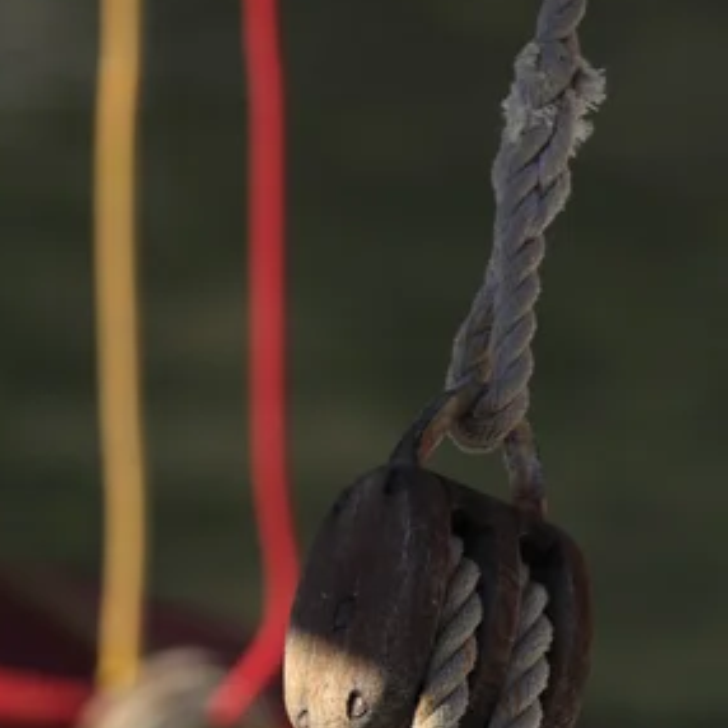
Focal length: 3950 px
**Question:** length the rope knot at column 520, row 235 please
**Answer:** About 0.15 metres.

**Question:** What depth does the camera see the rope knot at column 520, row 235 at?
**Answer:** It's 1.39 metres away.

